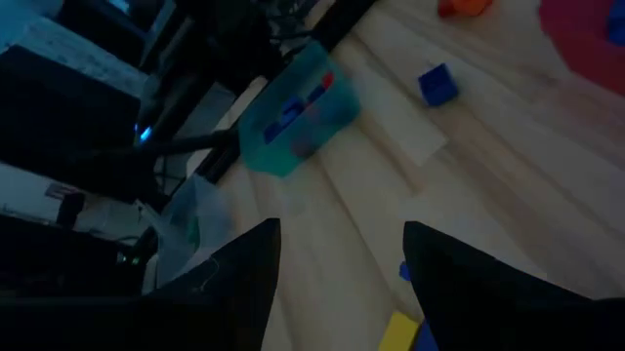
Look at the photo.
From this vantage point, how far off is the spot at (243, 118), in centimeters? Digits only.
52.8
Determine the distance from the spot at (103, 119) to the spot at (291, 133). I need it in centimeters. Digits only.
380.1
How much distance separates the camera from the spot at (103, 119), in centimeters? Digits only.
341.9
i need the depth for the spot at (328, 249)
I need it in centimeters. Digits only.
37.4
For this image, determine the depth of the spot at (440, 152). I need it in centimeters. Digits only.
32.2
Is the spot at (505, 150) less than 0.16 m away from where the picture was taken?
No.
